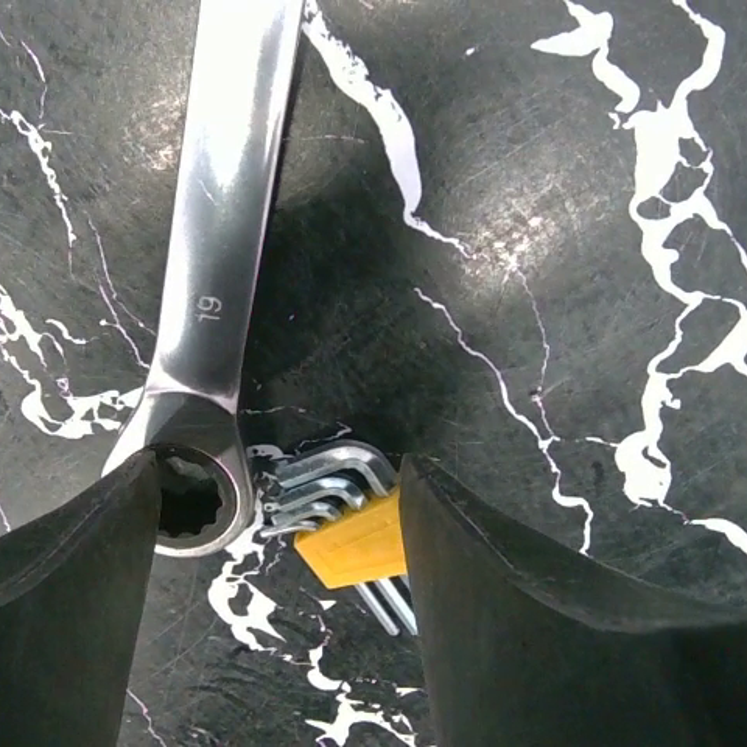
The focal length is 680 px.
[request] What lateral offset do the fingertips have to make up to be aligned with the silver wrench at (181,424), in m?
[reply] Left: 0.021m.
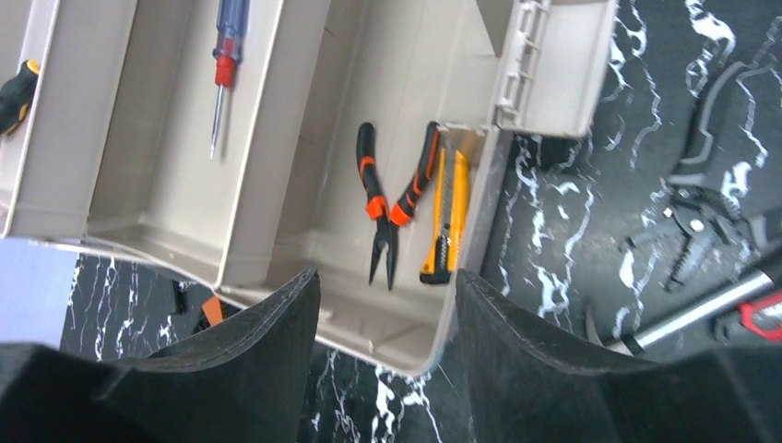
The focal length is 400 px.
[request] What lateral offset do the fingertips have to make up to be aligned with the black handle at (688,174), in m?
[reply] Right: 0.214m.
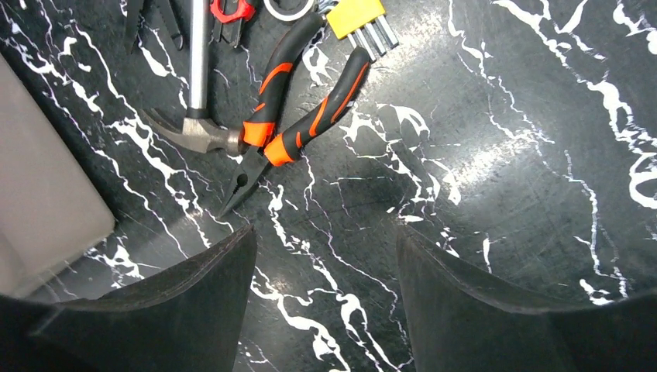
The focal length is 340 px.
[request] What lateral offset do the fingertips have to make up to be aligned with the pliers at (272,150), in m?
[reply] Left: 0.036m.
